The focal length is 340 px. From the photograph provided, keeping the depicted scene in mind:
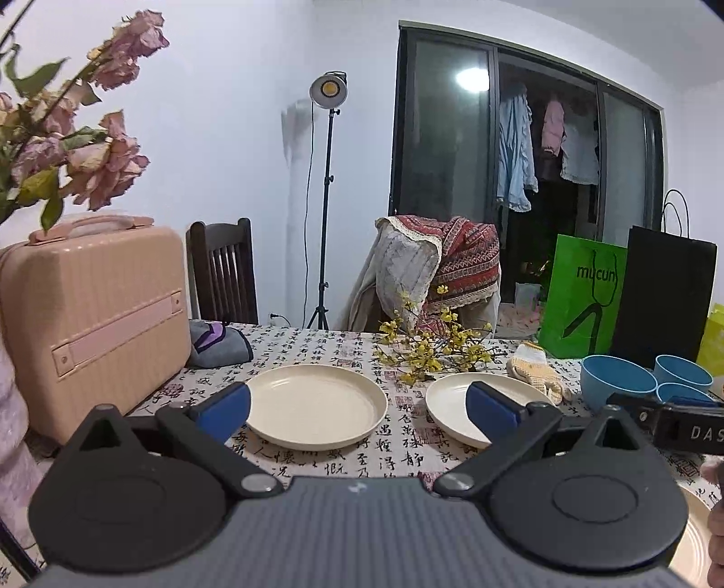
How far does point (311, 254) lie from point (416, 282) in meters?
0.986

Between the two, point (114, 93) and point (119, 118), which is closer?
point (119, 118)

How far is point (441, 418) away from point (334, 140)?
1788mm

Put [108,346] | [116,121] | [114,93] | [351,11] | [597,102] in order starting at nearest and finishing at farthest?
[116,121]
[108,346]
[114,93]
[351,11]
[597,102]

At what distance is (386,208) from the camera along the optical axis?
75.96 inches

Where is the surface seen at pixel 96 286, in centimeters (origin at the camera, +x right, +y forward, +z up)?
(-29.4, 29.6, 1.6)

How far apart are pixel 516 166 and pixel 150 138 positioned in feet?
8.699

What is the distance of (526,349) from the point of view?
634mm

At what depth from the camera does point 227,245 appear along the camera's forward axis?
1.045 meters

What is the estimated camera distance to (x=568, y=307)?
2.098ft

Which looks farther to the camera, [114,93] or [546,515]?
[114,93]

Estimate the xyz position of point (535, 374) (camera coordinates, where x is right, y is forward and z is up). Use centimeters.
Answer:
(31.8, 54.3, -13.3)

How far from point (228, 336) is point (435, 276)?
0.784m

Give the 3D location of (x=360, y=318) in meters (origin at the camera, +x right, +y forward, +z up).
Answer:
(0.008, 1.366, -0.070)

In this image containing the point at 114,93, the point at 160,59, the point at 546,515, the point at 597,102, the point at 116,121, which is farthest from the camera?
the point at 597,102

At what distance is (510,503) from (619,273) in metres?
0.810

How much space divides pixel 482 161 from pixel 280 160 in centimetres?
129.1

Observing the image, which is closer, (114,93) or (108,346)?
(108,346)

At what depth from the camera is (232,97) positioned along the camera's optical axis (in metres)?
0.943

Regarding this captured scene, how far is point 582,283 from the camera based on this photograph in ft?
2.040

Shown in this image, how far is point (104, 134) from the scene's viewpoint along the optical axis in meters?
0.183

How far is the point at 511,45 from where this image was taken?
5.520 ft

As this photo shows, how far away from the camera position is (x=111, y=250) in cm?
31.9
